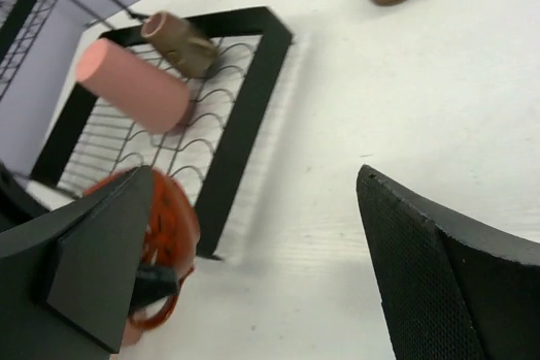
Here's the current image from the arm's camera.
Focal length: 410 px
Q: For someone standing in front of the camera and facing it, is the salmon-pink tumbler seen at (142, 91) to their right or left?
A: right
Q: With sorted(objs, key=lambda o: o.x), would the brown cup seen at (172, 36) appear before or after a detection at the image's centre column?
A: before
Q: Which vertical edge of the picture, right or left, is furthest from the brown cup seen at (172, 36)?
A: right
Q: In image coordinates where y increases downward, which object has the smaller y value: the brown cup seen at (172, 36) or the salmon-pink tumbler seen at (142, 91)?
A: the brown cup
